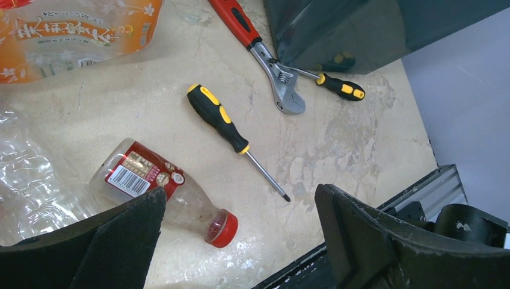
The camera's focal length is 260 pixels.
The yellow-and-black screwdriver seen at x=231, y=132 lies ahead of the gripper tips, along the gripper axis, by 14.7 cm.
The side offset from the fingertips to the yellow-and-black screwdriver seen at x=231, y=132 works out to 2.6 cm to the left.
